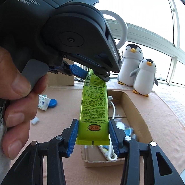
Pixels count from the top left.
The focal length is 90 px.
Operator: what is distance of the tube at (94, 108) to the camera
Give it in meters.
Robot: 0.125 meters
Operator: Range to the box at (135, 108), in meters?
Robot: 0.255 meters
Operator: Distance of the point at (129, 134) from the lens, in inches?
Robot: 8.6 inches
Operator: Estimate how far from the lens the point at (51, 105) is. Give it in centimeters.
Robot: 33.3 centimeters
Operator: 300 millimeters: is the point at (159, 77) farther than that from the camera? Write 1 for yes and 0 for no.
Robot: 1
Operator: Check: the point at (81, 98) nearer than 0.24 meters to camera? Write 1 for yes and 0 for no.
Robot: 1
